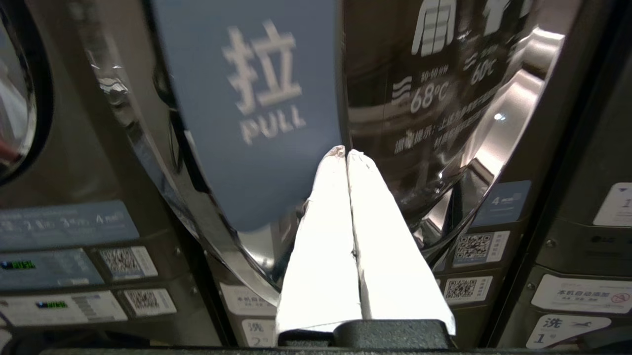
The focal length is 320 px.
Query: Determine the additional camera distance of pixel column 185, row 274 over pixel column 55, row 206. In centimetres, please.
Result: 15.3 centimetres
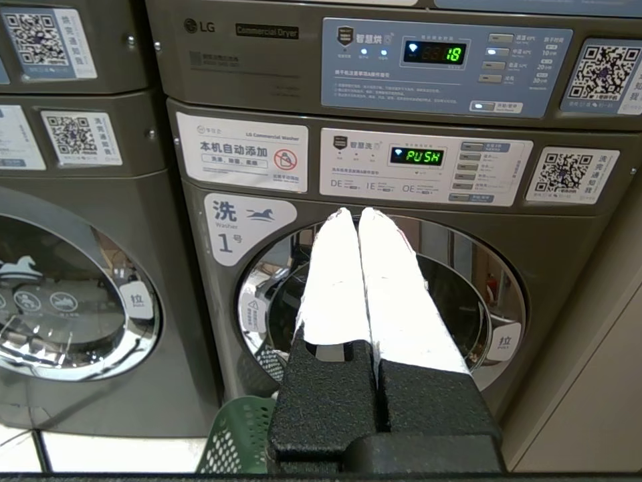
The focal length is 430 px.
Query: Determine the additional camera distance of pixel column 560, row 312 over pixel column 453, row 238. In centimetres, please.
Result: 17.1 centimetres
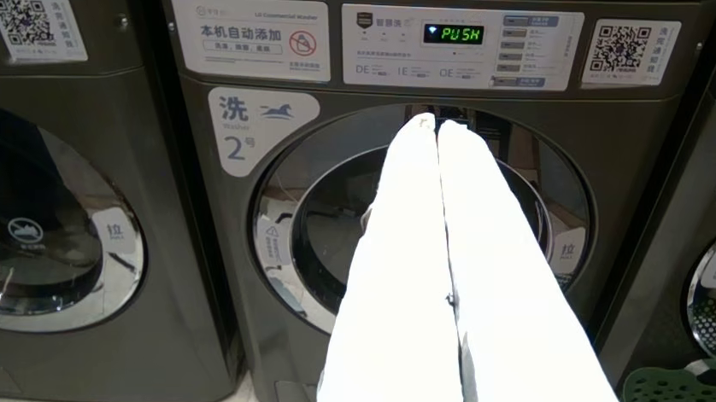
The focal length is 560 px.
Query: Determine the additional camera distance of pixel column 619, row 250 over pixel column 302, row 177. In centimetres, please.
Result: 12.9 centimetres
